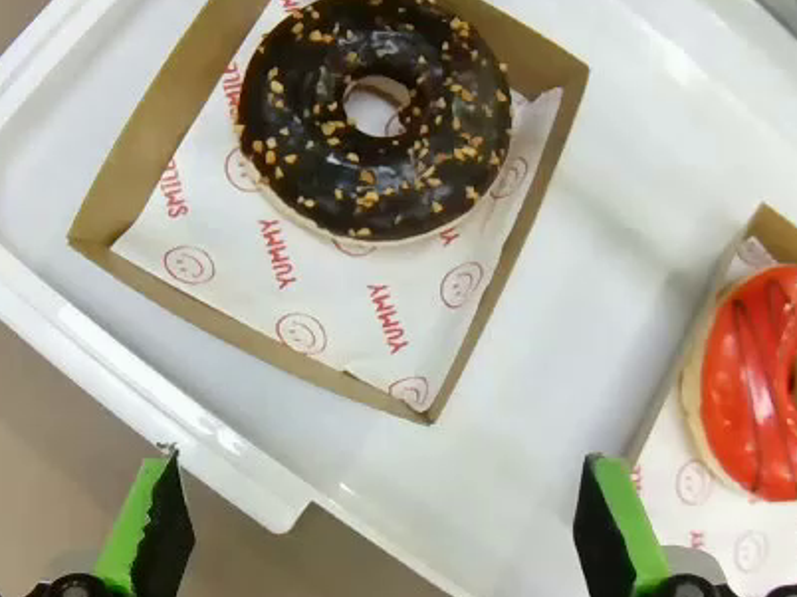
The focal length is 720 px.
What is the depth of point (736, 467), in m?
0.23
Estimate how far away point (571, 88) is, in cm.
24.7
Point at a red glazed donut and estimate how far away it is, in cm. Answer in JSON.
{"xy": [778, 387], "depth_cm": 22.6}
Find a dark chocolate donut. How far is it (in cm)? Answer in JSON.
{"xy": [359, 185], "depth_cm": 21.9}
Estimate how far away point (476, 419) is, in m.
0.25
